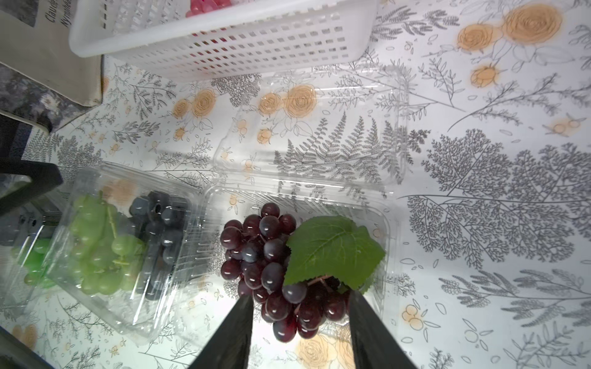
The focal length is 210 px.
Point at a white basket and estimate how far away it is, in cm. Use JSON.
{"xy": [255, 41], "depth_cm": 19.2}
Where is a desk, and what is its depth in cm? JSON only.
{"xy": [479, 191], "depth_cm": 17.0}
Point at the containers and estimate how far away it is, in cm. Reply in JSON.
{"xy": [319, 193], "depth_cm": 21.3}
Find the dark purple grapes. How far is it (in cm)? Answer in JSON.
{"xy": [265, 255], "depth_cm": 15.8}
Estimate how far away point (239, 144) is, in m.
0.258
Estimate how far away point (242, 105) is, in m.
0.268
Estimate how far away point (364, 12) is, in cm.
15.7
